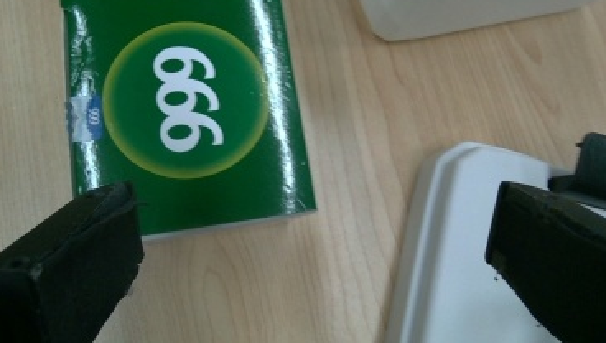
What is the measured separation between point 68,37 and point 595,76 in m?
0.29

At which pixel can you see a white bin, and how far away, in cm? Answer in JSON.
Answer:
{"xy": [465, 0], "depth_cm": 18.0}

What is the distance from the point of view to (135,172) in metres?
0.11

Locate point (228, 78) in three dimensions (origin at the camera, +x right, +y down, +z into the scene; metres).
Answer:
(-0.025, -0.031, 0.119)

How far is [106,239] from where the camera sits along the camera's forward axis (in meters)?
0.07

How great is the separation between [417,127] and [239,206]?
13.6cm

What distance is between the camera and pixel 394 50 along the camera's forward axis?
0.22 meters

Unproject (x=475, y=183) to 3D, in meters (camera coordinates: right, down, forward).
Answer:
(0.085, 0.006, 0.181)

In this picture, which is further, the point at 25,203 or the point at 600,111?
the point at 600,111

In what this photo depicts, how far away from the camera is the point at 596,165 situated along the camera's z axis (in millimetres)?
177

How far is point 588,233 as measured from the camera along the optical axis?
0.07m

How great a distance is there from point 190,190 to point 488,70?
20.0 centimetres

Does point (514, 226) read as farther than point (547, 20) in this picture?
No

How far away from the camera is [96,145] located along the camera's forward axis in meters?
0.11

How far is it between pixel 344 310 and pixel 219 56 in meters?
0.14

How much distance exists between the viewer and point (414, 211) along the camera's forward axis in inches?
7.74

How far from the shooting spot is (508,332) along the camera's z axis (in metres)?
0.17
